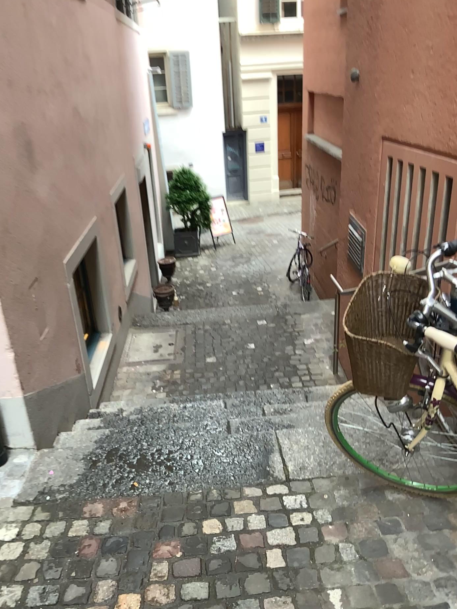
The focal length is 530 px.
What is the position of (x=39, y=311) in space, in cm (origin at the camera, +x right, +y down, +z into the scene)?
(-106, 4, 294)

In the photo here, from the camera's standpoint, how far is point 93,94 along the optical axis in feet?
15.7

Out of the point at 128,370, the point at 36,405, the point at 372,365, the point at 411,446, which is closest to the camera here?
the point at 372,365

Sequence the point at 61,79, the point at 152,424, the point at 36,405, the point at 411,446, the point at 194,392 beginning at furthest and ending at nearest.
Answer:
the point at 194,392 > the point at 61,79 > the point at 152,424 > the point at 36,405 > the point at 411,446

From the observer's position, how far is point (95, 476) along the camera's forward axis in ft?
8.34

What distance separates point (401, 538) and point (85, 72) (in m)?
4.24

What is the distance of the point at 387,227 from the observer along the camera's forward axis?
3.39 m

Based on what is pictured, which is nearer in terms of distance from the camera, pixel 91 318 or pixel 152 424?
pixel 152 424

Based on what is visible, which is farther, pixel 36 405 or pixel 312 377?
pixel 312 377

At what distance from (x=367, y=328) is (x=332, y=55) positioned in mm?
2938

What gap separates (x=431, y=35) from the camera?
260 centimetres

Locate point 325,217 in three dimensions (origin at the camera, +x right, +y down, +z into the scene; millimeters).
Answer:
(869, -780, 4725)

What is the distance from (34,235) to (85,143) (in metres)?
1.76

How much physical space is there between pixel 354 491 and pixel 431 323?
3.34 feet

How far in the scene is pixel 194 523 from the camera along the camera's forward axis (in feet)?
7.24

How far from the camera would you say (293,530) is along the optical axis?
2134mm

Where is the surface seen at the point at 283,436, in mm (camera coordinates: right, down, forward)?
(291, 704, 2814)

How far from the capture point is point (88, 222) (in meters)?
4.35

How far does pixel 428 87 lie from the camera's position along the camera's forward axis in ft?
8.84

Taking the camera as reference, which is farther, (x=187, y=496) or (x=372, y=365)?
(x=187, y=496)

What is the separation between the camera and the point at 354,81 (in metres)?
3.93

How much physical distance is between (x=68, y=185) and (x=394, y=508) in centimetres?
293

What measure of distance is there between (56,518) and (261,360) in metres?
2.95
